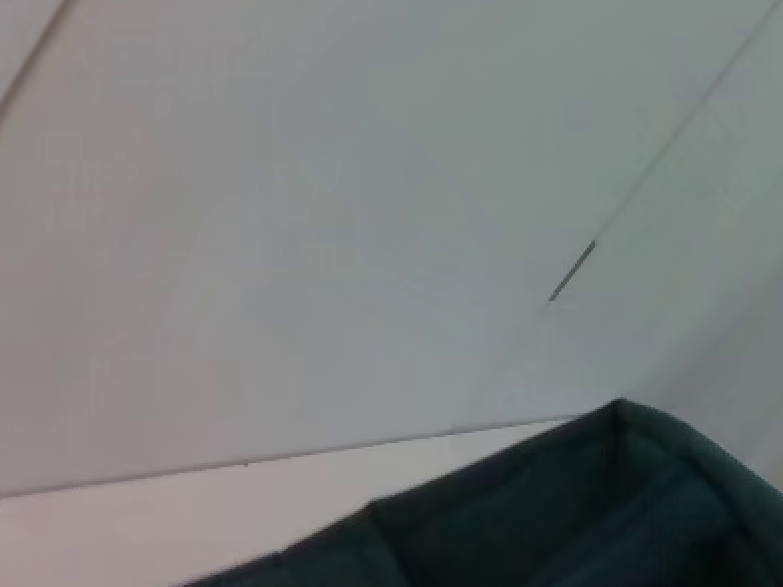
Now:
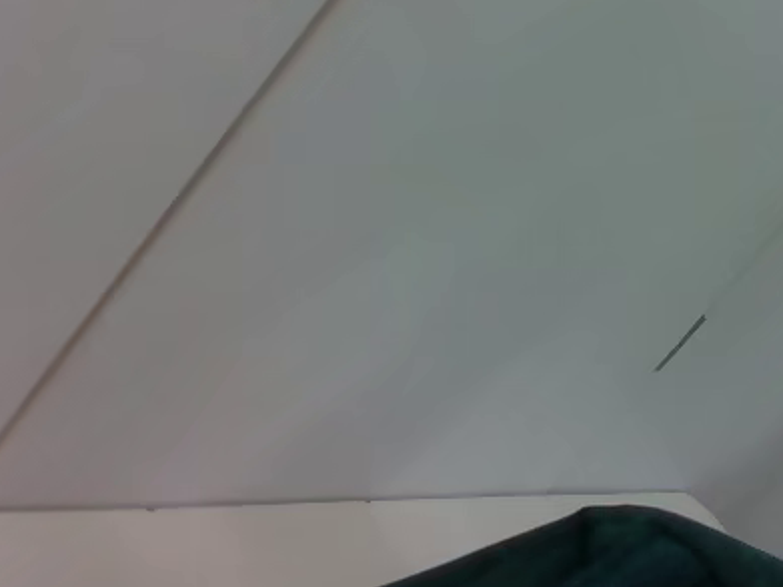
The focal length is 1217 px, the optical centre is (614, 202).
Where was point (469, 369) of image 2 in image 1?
[340, 322]
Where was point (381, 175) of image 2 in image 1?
[202, 131]
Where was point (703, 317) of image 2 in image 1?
[594, 243]
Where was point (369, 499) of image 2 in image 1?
[247, 462]
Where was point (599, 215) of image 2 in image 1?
[464, 151]
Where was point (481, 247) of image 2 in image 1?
[333, 196]
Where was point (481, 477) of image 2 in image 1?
[371, 426]
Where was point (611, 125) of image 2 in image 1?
[464, 56]
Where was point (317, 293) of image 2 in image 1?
[148, 262]
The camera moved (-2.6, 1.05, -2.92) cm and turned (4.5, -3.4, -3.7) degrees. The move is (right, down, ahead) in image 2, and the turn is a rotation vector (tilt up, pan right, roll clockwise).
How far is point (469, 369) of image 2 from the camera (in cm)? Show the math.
Match in image 1: (340, 322)
Lens distortion: small
With the camera's turn undone = (340, 322) rotated by (-4.5, 3.4, 3.7) degrees = (402, 402)
Parallax in x = 402 − 469 = -67 px
Pixels from centre = 402 − 614 = -212 px
Depth = (focal length × move right − pixels from centre × move ahead) / parallax = (1217 × (-2.6) − (-212) × (-2.92)) / (-67) = (-3164.2 − 619.04) / (-67) = -3783.24 / (-67) = 56.5 cm
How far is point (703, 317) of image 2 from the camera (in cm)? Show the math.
Match in image 1: (594, 243)
Lens distortion: small
With the camera's turn undone = (594, 243) rotated by (-4.5, 3.4, 3.7) degrees = (661, 340)
Parallax in x = 661 − 703 = -42 px
Pixels from centre = 661 − 614 = 47 px
Depth = (focal length × move right − pixels from centre × move ahead) / parallax = (1217 × (-2.6) − 47 × (-2.92)) / (-42) = (-3164.2 − (-137.24)) / (-42) = -3026.96 / (-42) = 72.1 cm
